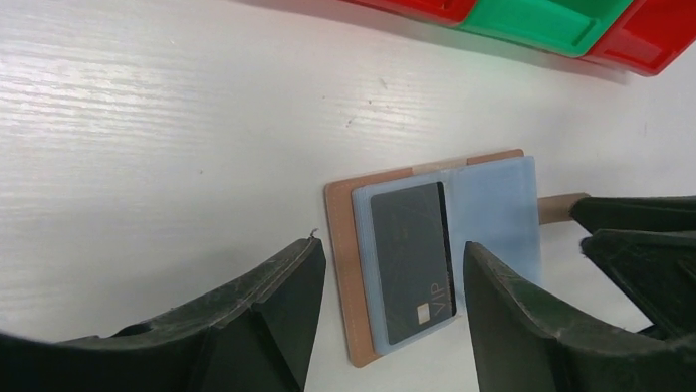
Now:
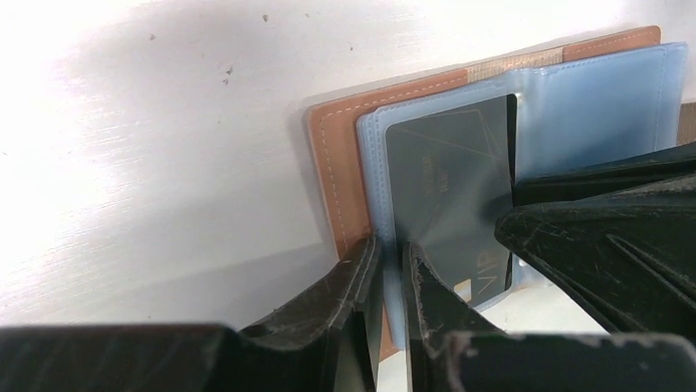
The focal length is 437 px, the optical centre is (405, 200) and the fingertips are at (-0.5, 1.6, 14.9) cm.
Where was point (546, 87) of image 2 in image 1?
[459, 179]
